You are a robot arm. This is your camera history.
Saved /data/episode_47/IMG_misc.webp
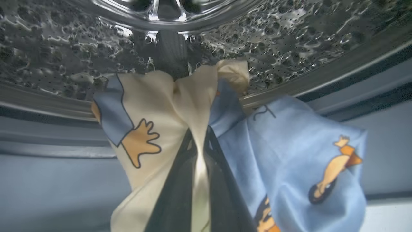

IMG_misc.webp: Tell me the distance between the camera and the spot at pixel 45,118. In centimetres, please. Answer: 13.3 cm
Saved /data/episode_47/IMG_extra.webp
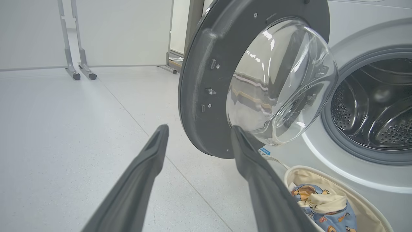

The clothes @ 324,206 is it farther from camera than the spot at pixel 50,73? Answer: No
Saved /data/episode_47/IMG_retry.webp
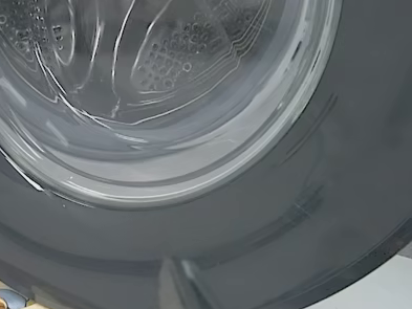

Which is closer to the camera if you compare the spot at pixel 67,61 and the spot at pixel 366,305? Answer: The spot at pixel 67,61
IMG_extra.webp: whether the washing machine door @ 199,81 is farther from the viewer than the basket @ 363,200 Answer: No
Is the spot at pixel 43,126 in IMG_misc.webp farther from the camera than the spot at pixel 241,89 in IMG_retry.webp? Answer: No
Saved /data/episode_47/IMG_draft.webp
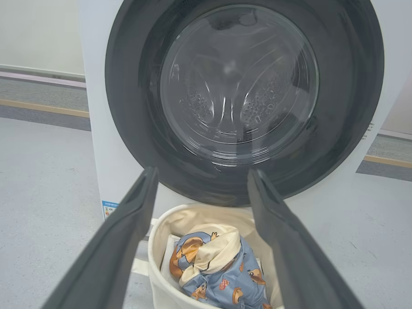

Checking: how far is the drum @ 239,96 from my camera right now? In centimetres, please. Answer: 45.8 cm
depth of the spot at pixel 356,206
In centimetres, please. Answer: 95.1 cm
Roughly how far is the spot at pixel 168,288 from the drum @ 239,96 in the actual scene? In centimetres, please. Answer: 37.6 cm
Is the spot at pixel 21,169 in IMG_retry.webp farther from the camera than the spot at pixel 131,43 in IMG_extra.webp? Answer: No
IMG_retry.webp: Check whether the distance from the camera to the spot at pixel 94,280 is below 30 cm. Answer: No
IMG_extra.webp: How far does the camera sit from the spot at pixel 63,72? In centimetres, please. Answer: 156.8 cm
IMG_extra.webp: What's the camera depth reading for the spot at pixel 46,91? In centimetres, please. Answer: 121.3 cm
